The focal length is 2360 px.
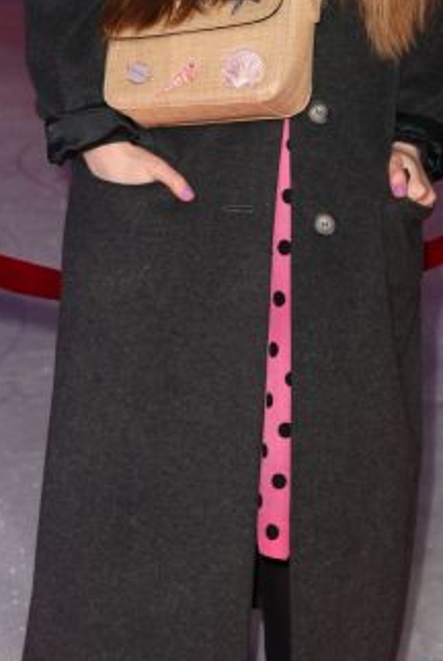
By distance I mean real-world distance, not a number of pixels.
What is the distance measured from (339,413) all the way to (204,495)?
163 millimetres

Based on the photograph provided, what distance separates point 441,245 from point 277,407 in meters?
0.85

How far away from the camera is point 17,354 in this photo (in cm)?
431

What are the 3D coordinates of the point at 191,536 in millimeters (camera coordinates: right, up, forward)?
(-31, -213, 2467)

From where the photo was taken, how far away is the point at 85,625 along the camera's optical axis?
8.29ft

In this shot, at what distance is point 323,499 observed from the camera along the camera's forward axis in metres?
2.46

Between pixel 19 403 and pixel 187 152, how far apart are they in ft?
5.58

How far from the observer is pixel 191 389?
2.43 m

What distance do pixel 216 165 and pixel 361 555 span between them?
1.47ft

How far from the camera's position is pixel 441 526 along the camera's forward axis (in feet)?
11.7

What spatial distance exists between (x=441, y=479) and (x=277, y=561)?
124cm

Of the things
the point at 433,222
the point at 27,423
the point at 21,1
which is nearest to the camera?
the point at 27,423

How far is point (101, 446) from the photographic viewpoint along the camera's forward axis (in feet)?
8.15

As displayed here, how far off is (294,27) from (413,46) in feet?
0.67

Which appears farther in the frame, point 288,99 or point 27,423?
point 27,423

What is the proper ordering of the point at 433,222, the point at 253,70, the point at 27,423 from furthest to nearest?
the point at 433,222 → the point at 27,423 → the point at 253,70

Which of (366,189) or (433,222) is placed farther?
(433,222)

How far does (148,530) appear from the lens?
98.0 inches

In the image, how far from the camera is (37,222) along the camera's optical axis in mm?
5118

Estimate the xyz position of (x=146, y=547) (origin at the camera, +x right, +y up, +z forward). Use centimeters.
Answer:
(-8, -23, 249)

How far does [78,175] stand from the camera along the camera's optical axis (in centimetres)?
248

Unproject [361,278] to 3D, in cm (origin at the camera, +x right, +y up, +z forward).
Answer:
(14, 5, 243)

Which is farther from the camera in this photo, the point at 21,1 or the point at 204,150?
the point at 21,1
